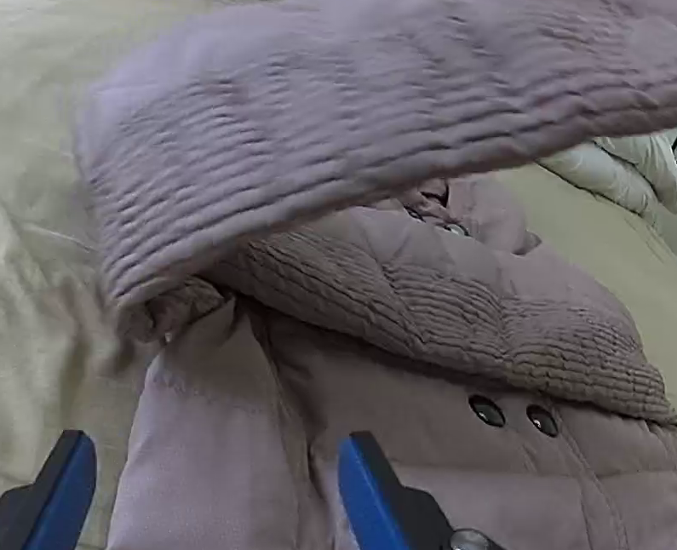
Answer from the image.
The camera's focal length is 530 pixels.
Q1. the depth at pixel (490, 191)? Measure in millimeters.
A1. 528 millimeters

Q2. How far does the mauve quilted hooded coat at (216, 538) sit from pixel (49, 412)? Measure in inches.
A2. 3.4 inches

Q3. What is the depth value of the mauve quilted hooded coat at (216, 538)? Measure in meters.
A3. 0.153 meters

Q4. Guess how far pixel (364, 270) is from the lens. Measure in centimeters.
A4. 27.3 centimeters

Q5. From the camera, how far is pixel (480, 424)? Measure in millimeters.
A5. 272 millimeters

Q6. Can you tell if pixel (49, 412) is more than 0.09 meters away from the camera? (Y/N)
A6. Y

